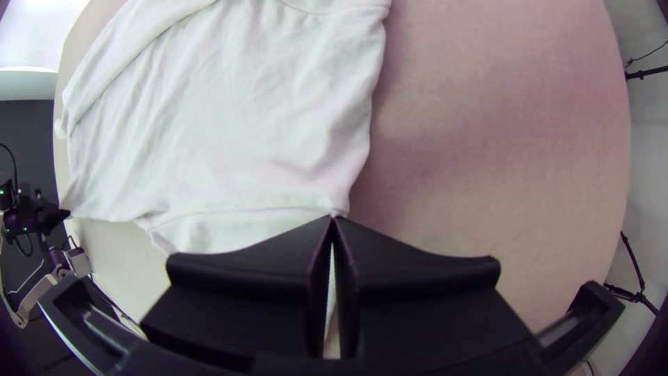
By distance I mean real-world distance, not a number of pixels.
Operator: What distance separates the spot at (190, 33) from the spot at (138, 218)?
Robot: 7.3 inches
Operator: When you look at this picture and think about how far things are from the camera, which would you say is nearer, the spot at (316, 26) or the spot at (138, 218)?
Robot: the spot at (316, 26)
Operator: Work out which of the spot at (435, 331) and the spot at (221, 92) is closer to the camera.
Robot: the spot at (435, 331)
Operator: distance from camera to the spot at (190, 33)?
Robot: 6.3 inches
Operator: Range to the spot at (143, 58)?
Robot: 6.8 inches
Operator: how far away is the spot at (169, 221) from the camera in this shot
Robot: 6.5 inches
